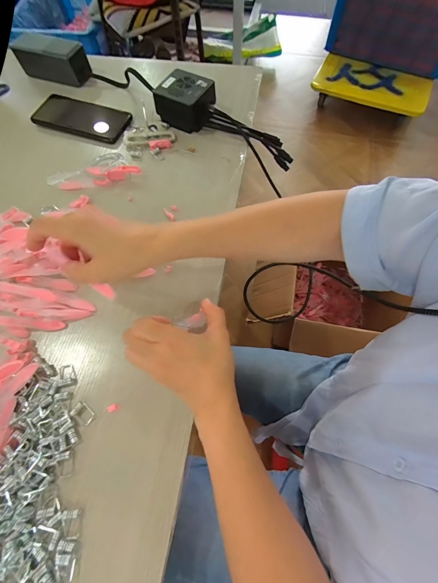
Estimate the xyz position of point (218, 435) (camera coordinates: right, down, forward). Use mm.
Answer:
(0, 123, 231)

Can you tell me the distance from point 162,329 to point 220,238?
0.106m

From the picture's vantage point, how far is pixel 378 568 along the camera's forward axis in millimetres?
174

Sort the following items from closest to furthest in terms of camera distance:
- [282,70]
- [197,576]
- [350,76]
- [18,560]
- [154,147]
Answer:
[18,560] → [197,576] → [154,147] → [350,76] → [282,70]

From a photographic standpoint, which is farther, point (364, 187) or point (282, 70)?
point (282, 70)

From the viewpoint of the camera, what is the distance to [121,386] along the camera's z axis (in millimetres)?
294

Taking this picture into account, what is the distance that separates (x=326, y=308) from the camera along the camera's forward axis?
101.1 centimetres

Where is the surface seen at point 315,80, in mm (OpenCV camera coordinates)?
(537, -1177, 1506)

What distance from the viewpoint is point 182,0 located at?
1254mm

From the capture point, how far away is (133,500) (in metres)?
0.255

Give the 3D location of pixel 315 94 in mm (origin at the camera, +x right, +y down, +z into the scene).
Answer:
(586, -1202, 1643)

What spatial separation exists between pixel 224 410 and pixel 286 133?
1709 millimetres

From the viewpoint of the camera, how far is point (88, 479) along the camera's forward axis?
260 mm

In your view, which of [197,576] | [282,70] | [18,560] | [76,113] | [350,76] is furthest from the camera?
[282,70]

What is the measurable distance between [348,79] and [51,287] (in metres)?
1.857

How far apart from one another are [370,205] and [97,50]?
68.11 inches

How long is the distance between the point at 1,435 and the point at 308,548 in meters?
0.297

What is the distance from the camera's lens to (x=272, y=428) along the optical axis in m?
0.488

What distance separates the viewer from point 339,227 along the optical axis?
26.2 centimetres

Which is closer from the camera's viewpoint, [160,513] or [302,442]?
[160,513]

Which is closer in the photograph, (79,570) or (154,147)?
(79,570)

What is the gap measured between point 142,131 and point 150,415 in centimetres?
42.6

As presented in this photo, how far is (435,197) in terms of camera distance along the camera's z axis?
0.709ft
